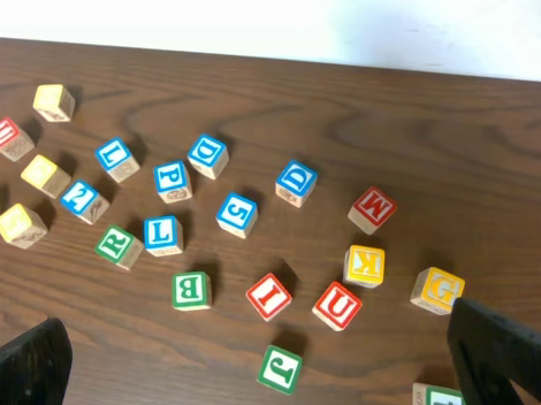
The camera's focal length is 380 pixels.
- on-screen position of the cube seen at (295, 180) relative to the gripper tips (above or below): above
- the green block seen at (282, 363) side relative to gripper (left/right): right
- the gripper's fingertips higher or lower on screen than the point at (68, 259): lower
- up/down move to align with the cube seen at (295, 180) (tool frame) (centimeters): 6 down
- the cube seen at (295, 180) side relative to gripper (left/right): right
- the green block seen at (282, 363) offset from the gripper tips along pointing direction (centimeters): 15
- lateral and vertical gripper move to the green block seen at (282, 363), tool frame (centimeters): 3 right, 17 down
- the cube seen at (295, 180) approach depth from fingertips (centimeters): 27
